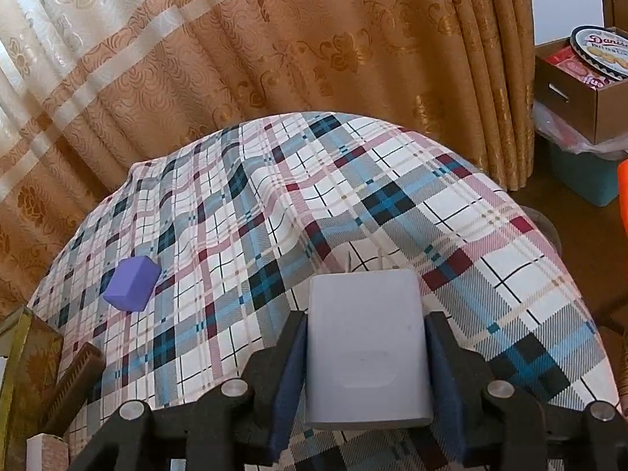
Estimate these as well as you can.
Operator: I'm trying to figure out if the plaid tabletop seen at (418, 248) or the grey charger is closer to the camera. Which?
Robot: the grey charger
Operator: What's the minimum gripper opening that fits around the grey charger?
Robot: 1.5 inches
